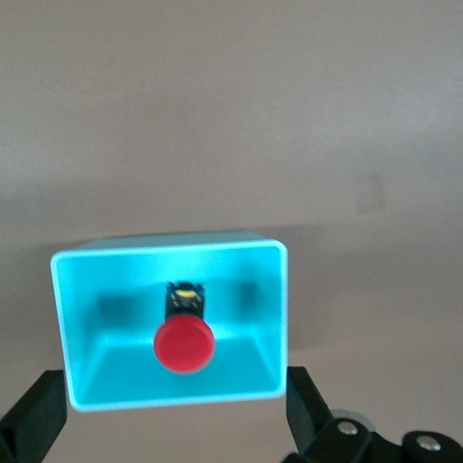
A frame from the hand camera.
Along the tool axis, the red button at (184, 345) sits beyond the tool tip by 6.3 cm.
